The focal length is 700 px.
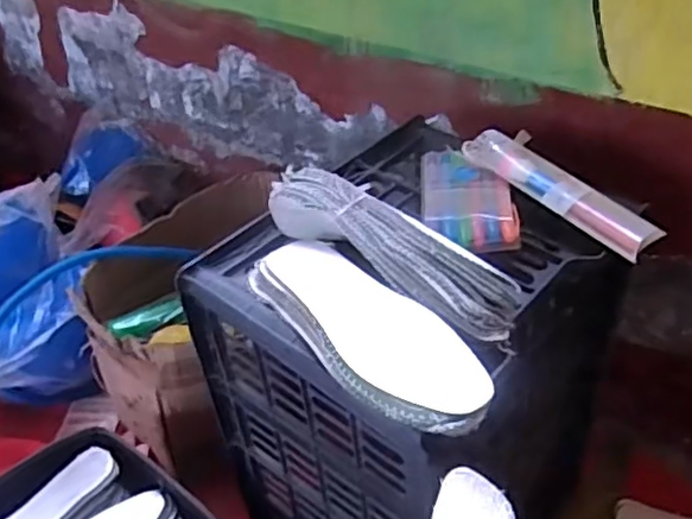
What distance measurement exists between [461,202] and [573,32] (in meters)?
0.241

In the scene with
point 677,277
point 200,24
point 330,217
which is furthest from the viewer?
point 200,24

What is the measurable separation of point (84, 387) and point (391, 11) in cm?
70.2

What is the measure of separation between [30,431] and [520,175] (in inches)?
33.00

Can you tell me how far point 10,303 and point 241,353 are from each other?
506 mm

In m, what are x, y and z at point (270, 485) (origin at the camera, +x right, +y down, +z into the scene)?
(-0.080, 0.242, 0.765)

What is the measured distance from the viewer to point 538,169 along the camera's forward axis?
639mm

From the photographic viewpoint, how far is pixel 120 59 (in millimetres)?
1204

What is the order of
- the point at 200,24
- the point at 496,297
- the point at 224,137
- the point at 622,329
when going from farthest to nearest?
the point at 224,137 → the point at 200,24 → the point at 622,329 → the point at 496,297

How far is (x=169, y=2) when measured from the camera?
1069 millimetres

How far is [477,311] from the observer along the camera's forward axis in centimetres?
48.5

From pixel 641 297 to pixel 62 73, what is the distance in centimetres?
108.7

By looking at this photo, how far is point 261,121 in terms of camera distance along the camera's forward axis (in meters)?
1.092

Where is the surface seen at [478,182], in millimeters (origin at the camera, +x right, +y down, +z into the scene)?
(127, -73, 658)

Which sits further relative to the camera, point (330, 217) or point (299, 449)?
point (299, 449)

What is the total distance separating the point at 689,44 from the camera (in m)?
0.657

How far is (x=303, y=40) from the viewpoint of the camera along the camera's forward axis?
0.952 meters

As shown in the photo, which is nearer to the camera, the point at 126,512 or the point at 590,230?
the point at 590,230

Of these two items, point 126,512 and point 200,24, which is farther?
point 200,24

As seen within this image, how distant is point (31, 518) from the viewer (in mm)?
800

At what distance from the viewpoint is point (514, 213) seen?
2.031 ft

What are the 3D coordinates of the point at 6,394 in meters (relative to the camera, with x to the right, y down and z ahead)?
(-0.466, 0.186, 1.008)

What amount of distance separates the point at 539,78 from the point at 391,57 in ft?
0.650
